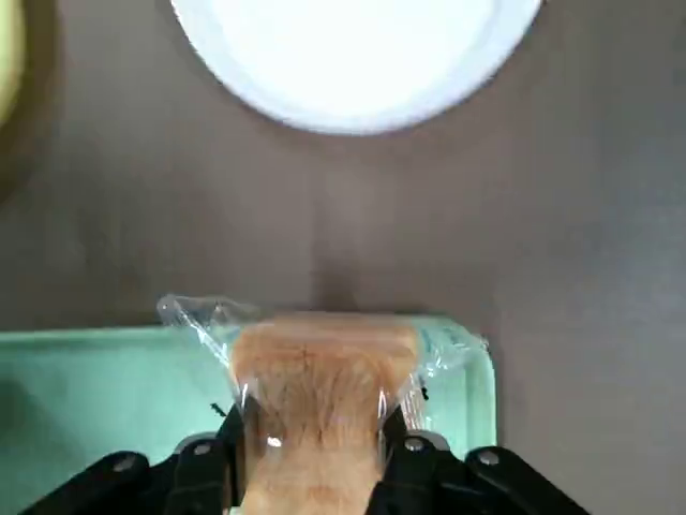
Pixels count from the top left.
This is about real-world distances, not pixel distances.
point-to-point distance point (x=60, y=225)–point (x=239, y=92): 13.4 centimeters
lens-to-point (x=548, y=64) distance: 21.1 centimeters
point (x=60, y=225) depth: 24.3 centimeters
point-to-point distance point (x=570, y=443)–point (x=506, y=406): 4.2 centimeters
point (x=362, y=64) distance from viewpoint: 21.5 centimeters
